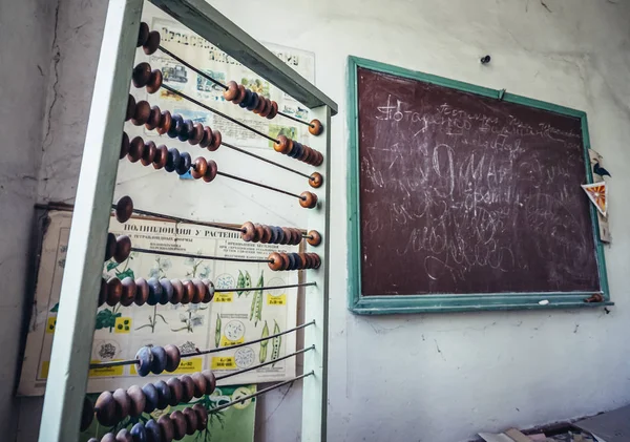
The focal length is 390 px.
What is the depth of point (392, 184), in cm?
171.6
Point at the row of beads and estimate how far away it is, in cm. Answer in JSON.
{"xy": [152, 397], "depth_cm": 75.7}
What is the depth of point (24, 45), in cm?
119.0
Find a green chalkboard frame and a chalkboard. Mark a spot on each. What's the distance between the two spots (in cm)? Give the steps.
Green chalkboard frame: pixel (448, 299), depth: about 170.2 cm
Chalkboard: pixel (467, 192), depth: about 186.8 cm
Gap in the image plane: about 50.4 cm
Depth gap = 186.8 - 170.2 = 16.6 cm
Distance = sqrt(gap in the image plane^2 + depth gap^2) = sqrt(50.4^2 + 16.6^2) = 53.1 cm
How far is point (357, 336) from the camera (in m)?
1.56
